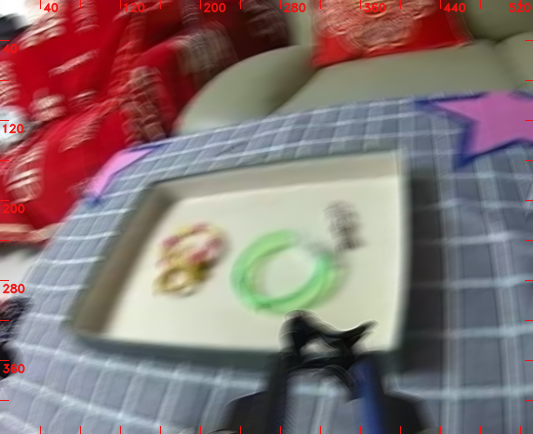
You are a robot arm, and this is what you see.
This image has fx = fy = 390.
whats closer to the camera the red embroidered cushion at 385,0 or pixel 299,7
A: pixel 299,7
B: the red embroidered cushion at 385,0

B

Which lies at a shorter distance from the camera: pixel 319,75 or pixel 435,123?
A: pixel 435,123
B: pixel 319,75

A

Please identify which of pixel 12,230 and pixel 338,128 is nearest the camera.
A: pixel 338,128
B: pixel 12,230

A

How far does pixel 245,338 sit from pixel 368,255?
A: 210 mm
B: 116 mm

B

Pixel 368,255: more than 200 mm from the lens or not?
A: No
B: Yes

B

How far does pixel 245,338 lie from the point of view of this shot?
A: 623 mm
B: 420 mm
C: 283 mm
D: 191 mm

C

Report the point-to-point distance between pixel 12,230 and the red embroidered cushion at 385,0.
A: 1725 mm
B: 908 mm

A

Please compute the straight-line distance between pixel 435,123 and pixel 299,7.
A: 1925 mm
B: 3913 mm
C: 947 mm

C

